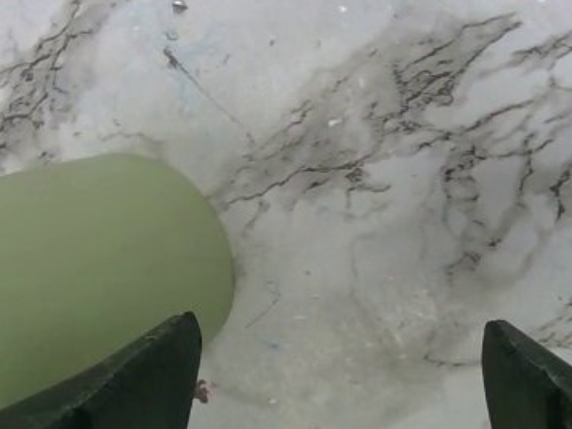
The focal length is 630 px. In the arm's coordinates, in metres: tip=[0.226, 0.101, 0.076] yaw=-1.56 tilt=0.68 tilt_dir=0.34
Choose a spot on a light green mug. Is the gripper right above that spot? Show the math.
Light green mug: at (13, 282)
Where the gripper would land: (394, 271)
Gap right in the image ≈ -0.071 m
Gap up in the image ≈ 0.017 m
Image right, in the arm's axes = (cos(yaw), sin(yaw)) = (cos(-1.56), sin(-1.56)) = (0.011, -1.000)
Image up, in the arm's axes = (-sin(yaw), cos(yaw)) = (1.000, 0.011)
Move = gap right × image right + gap up × image up = -0.071 × (0.011, -1.000) + 0.017 × (1.000, 0.011) = (0.016, 0.071) m
Goal = tip + move = (0.226, 0.101) + (0.016, 0.071) = (0.242, 0.172) m
Length of the move = √(0.016² + 0.071²) = 0.073 m
Lined up (within 0.02 m)? 0.073 ≥ 0.02, so no
